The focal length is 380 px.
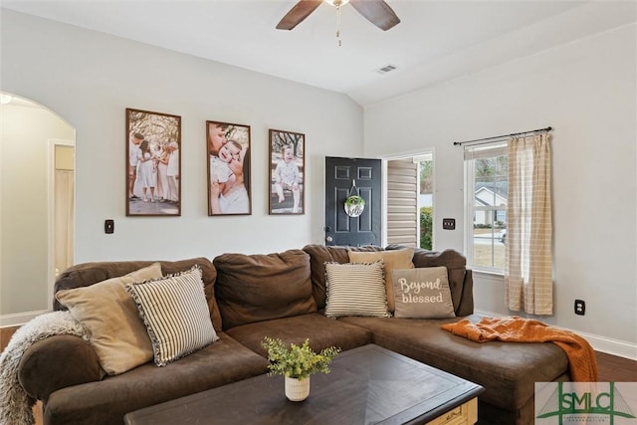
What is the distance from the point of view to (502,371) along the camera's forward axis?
5.82 ft

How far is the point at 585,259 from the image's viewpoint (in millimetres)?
3355

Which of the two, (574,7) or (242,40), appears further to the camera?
(242,40)

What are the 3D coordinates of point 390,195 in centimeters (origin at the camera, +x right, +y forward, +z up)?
(108, 559, 25)

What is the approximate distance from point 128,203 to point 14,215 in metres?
1.71

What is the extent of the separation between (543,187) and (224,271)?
3.01m

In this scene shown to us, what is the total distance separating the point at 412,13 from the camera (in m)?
3.10

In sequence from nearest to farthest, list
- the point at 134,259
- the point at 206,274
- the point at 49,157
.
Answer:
the point at 206,274 → the point at 134,259 → the point at 49,157

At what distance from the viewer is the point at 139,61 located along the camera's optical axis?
367cm

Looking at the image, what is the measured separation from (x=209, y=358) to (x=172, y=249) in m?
2.19

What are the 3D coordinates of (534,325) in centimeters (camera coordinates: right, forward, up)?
(129, 223, -68)

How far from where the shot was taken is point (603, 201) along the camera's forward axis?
324cm

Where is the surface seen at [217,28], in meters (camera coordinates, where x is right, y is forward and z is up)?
(-0.91, 3.39, 1.66)

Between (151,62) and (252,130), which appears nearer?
(151,62)

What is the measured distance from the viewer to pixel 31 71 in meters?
3.15

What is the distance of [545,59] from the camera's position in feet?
11.8

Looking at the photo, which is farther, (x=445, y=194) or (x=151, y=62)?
(x=445, y=194)

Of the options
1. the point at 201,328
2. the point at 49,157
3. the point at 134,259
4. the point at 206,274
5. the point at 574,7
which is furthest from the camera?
the point at 49,157

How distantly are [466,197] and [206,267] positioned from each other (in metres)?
3.11

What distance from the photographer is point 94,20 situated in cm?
327

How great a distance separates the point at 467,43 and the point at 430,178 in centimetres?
283

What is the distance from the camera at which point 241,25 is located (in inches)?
131

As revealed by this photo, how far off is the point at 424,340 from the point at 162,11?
3.21 meters
